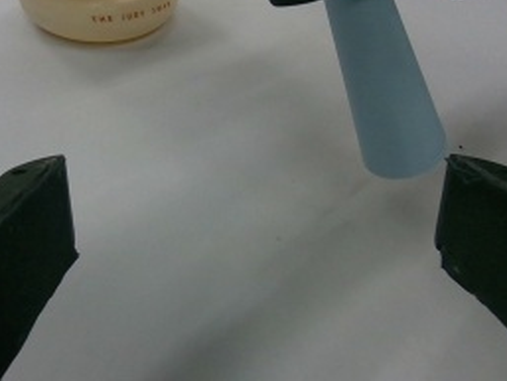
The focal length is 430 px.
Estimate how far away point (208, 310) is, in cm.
15.5
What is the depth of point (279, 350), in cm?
14.7
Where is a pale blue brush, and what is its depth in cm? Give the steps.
Position in the image: (399, 129)
Endpoints: (347, 94), (420, 71)
Size in the image = sqrt((420 - 347)^2 + (94 - 71)^2) = 77 px
True size: about 2.5 cm
Distance from the camera = focal length * true size / size in the image = 430 * 2.5 / 77 = 14.0 cm
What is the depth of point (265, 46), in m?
0.29
